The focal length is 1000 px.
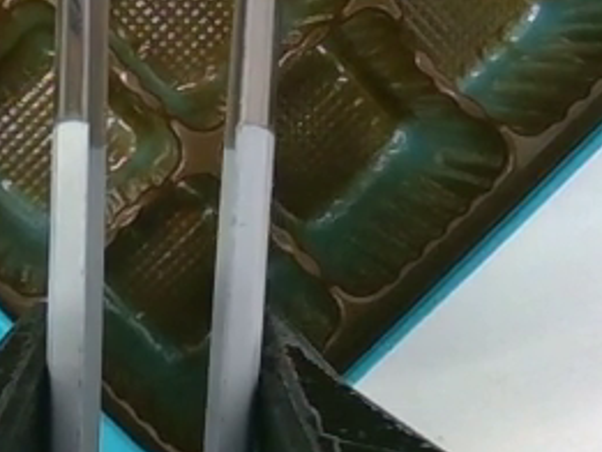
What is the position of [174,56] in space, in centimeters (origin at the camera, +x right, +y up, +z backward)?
(-2.8, 3.6, -21.2)

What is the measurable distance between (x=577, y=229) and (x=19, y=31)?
139mm

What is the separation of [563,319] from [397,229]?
0.073 metres

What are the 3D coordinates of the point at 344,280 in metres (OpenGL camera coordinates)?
(0.007, -0.010, -0.190)

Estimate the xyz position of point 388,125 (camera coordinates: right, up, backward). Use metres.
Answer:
(0.019, 0.023, -0.230)

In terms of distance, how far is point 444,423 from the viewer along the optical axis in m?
0.249

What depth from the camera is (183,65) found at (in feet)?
0.696

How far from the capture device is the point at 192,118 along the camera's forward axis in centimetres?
21.2

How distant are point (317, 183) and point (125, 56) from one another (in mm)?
52

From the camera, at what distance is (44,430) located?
10.6 cm

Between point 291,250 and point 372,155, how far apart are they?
0.144 feet

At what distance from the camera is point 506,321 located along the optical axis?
0.816 ft

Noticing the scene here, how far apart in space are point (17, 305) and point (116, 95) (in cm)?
6.1

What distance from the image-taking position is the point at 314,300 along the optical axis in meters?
0.188

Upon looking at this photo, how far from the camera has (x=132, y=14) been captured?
0.690ft

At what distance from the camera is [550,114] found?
0.194 metres

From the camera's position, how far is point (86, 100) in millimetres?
110
